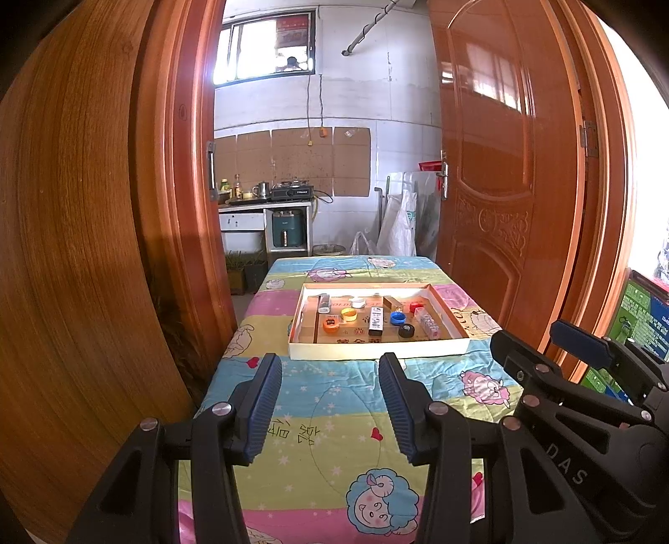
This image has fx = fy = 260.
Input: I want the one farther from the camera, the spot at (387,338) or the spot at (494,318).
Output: the spot at (494,318)
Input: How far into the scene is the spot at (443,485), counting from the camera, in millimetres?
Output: 46 mm
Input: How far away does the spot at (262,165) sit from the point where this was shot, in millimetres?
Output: 2088 mm
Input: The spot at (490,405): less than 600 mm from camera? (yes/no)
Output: yes
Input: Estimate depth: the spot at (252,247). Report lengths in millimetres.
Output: 2151 mm
